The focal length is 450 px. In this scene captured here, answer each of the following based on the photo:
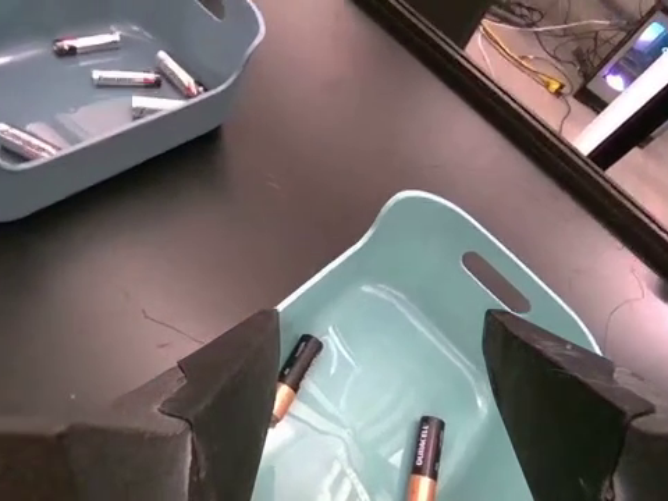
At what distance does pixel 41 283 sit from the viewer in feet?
0.847

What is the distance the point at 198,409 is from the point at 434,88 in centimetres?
47.0

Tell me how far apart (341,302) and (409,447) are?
0.100 metres

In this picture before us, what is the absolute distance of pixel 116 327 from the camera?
10.26 inches

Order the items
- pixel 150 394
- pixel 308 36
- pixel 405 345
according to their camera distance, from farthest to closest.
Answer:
pixel 308 36 > pixel 405 345 > pixel 150 394

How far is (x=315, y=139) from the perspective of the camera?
382 mm

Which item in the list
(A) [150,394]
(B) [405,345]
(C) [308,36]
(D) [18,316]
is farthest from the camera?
(C) [308,36]

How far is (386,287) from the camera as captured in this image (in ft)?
1.052

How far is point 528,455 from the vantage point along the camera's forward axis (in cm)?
8.6

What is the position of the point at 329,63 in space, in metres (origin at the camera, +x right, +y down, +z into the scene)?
(-0.005, -0.180, 0.437)

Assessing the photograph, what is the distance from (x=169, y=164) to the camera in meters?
0.323

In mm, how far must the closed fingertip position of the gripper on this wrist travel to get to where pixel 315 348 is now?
176

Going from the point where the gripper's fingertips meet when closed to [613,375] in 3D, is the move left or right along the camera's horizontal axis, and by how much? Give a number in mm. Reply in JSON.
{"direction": "right", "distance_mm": 34}

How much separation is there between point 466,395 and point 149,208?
248mm

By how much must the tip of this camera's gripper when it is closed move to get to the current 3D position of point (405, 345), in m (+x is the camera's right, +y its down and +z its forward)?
(0.038, 0.047, 0.202)

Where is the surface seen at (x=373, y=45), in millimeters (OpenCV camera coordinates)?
(42, -215, 475)

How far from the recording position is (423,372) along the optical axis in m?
0.307

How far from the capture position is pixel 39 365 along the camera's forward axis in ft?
0.784

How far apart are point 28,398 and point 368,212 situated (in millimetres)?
250

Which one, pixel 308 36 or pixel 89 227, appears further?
pixel 308 36

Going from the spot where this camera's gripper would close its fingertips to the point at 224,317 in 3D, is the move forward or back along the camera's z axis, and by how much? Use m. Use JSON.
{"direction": "forward", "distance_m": 0.175}

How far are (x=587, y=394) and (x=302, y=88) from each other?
1.259ft

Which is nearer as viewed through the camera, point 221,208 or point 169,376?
point 169,376

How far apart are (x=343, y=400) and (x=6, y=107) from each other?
29.1cm

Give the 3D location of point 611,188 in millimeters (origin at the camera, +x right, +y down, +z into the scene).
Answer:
(287, -64, 465)

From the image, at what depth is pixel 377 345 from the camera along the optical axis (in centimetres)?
30.5

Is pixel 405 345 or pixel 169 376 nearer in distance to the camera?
pixel 169 376
